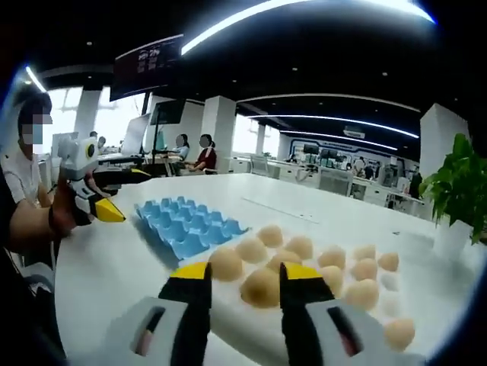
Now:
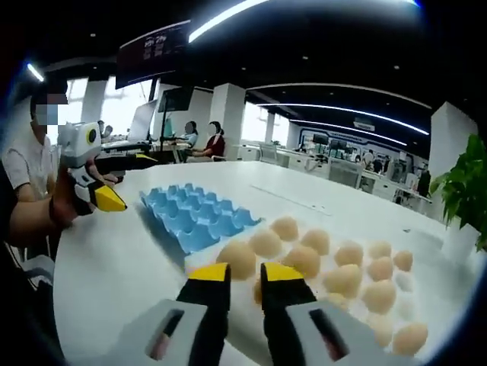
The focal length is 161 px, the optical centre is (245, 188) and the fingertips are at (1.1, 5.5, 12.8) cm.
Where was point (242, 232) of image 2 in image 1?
[230, 241]
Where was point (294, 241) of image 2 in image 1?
[278, 247]
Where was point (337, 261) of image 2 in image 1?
[320, 264]
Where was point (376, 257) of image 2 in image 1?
[359, 259]
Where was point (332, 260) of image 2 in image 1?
[316, 263]
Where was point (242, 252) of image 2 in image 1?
[228, 257]
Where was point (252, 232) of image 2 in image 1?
[239, 240]
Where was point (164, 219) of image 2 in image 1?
[159, 229]
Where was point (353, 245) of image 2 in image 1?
[337, 250]
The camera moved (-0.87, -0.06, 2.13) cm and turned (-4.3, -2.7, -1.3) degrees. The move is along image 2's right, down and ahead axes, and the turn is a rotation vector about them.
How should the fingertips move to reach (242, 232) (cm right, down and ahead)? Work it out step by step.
Same point in image 1: (230, 241)
Lens distortion: small
Without the rotation = (230, 241) rotated by (4.3, 2.7, 1.3) degrees = (237, 227)
Disparity in x = 237 - 242 = -5 px, too small to triangulate
Estimated depth: about 21.5 cm
Right of the camera: about -0.5 cm
Down from the camera: about 6.0 cm
Offset = (right, down, depth) - fingertips = (-0.5, 6.0, 21.5) - (1.1, 5.5, 12.8) = (-1.6, 0.5, 8.7) cm
Would closing now pinch that exact spot? no
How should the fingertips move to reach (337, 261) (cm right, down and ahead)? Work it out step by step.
Same point in image 1: (320, 264)
Lens distortion: too large to triangulate
Estimated depth: about 16.2 cm
Right of the camera: about 11.4 cm
Down from the camera: about 9.1 cm
Offset = (right, down, depth) - fingertips = (11.4, 9.1, 16.2) - (1.1, 5.5, 12.8) = (10.3, 3.6, 3.4) cm
Would closing now pinch that exact spot? no
